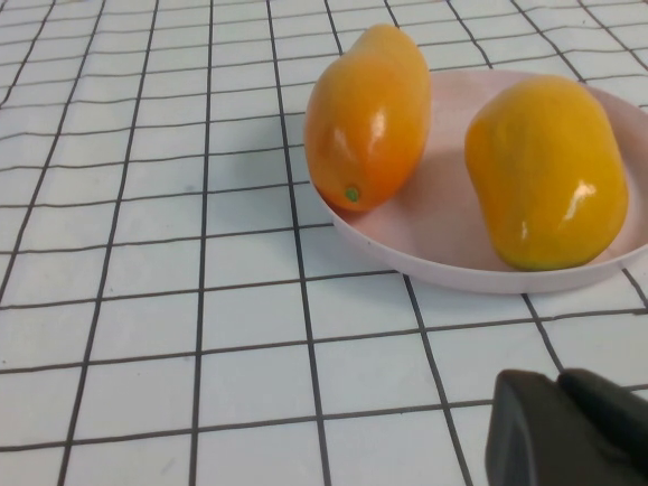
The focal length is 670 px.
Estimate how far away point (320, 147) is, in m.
0.317
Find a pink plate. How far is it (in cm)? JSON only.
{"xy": [428, 232], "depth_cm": 33.4}
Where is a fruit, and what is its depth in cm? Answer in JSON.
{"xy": [368, 114], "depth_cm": 30.7}
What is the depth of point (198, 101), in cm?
46.0
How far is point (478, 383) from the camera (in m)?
0.267
